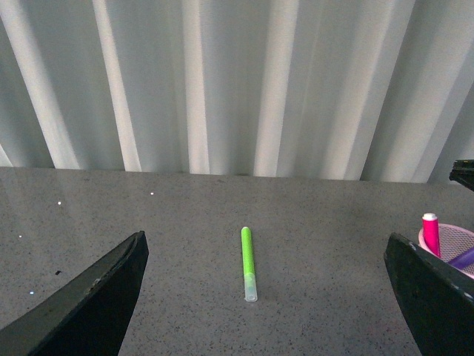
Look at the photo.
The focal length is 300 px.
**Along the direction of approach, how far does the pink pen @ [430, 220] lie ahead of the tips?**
21.6 cm

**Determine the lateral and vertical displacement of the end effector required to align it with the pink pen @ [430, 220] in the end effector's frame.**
23.4 cm right / 15.5 cm down

